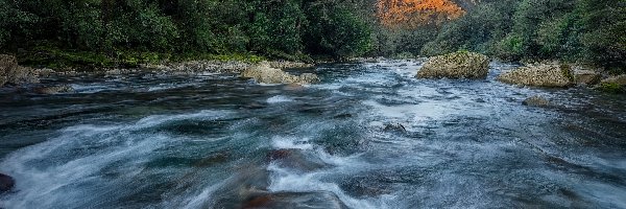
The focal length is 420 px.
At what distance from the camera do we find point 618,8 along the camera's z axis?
1878 centimetres

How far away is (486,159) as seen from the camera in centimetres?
580

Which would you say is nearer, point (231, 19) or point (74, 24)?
point (74, 24)

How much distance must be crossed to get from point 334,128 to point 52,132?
4739 millimetres

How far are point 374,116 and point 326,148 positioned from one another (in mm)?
3029

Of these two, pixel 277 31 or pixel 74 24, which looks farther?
pixel 277 31

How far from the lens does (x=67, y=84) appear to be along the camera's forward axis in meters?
13.2

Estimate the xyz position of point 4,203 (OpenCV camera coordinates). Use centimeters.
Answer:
(-293, 94, 402)

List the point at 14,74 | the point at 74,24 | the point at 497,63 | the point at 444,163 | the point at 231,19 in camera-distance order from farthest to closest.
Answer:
the point at 497,63 > the point at 231,19 > the point at 74,24 > the point at 14,74 > the point at 444,163

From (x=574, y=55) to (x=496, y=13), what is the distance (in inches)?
1362

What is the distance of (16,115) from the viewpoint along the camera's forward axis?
8.14 m

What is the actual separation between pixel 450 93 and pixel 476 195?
9313mm

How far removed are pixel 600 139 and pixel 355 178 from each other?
471cm

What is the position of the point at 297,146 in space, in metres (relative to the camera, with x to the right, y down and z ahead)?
(-0.22, 0.63, 6.26)

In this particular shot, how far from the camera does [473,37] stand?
226ft

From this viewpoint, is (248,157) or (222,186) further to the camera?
(248,157)

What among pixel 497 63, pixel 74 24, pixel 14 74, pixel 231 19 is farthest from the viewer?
pixel 497 63

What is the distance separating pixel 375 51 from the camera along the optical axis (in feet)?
218

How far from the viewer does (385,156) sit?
5.86m

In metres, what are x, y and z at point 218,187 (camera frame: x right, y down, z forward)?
(-1.02, 0.90, 4.57)

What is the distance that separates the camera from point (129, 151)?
19.8ft

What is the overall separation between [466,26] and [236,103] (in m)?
66.9

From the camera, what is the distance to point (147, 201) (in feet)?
13.8
